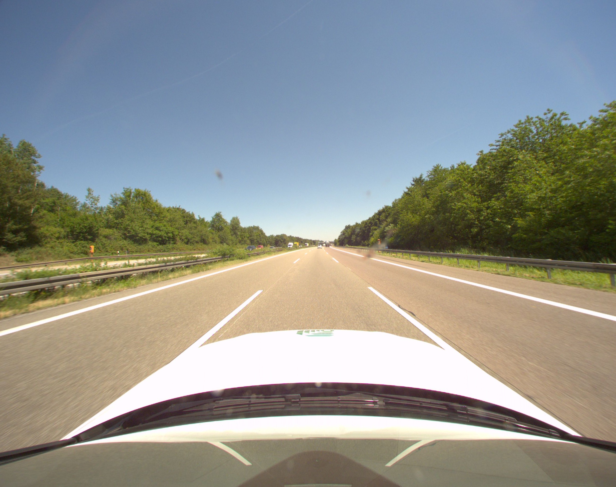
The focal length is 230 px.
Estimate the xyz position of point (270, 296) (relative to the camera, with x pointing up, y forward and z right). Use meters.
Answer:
(-1.60, 6.90, -1.25)

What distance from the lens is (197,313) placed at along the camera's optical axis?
5239mm

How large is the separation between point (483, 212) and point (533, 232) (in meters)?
5.61

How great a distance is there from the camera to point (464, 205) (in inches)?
829

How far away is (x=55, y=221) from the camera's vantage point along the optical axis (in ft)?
101

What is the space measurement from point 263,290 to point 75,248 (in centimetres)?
3684

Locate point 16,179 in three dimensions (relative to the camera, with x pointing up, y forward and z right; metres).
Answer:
(6.40, 23.95, -30.69)

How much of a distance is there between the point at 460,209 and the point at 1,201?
163 feet

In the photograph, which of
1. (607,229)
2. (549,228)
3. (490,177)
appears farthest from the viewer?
(490,177)

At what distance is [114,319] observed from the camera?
4.89 meters

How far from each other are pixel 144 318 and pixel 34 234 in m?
36.7

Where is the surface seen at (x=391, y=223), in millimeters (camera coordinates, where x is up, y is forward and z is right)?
(4529, 55699, 19007)

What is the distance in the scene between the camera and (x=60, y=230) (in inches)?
1156

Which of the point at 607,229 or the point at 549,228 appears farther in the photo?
the point at 549,228

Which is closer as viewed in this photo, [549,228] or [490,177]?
[549,228]

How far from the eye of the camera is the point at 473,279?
9.30 metres

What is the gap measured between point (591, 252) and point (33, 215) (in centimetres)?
4743

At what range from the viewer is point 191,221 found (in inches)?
2579

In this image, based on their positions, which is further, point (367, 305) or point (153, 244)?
point (153, 244)

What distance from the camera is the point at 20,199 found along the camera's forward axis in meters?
24.3

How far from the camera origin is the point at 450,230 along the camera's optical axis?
966 inches

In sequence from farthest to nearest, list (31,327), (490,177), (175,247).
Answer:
(175,247) → (490,177) → (31,327)

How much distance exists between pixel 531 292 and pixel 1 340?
11972 millimetres
